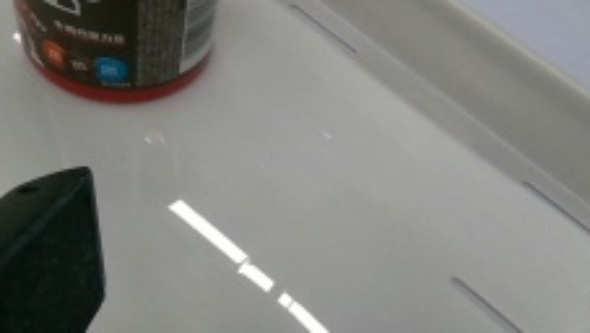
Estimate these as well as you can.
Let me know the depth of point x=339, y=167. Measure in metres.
0.198 m
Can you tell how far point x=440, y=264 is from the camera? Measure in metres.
0.187 m
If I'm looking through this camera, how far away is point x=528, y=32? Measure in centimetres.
27.3 cm
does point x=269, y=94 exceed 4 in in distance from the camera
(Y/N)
Y
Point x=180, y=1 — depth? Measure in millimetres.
161 mm
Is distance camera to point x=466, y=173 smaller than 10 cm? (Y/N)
N
